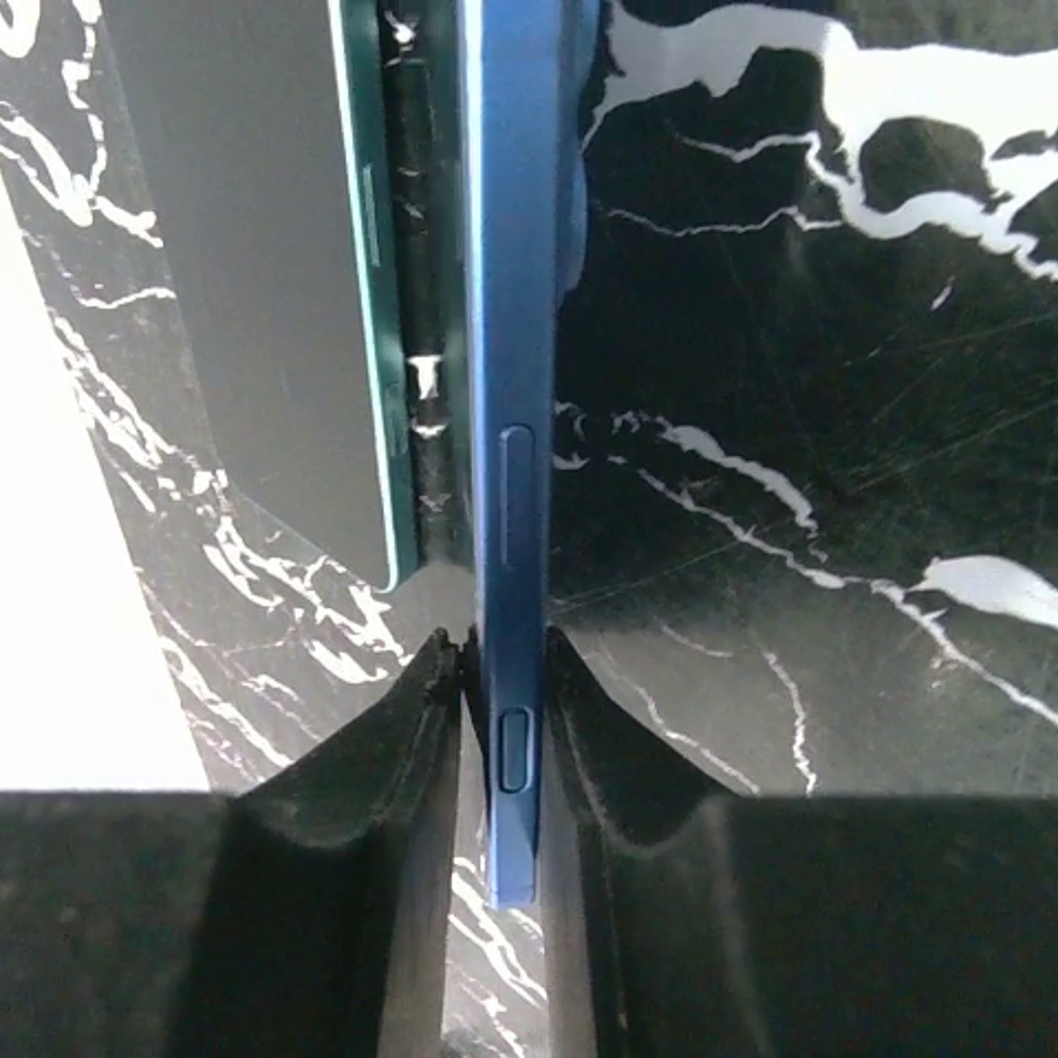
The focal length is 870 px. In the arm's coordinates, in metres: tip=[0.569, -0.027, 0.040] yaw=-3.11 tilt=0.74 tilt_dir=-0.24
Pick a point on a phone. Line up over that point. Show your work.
Phone: at (523, 49)
Spot straight below the gripper: (585, 582)
Gap right in the image ≈ 0.019 m (measured in the arm's xy plane; from this camera angle, the point appears left of the landing spot)
Gap up in the image ≈ 0.097 m
Image right, in the arm's axes = (cos(yaw), sin(yaw)) = (cos(-3.11), sin(-3.11)) = (-1.000, -0.032)
Image up, in the arm's axes = (-sin(yaw), cos(yaw)) = (0.032, -1.000)
Move = gap right · image right + gap up · image up = 0.019 · (-1.000, -0.032) + 0.097 · (0.032, -1.000) = (-0.016, -0.098) m
Goal = tip + move = (0.569, -0.027) + (-0.016, -0.098) = (0.553, -0.125) m
Length of the move = √((-0.016)² + (-0.098)²) = 0.099 m
Lined up to begin with (within 0.02 m)? 0.099 ≥ 0.02, so no
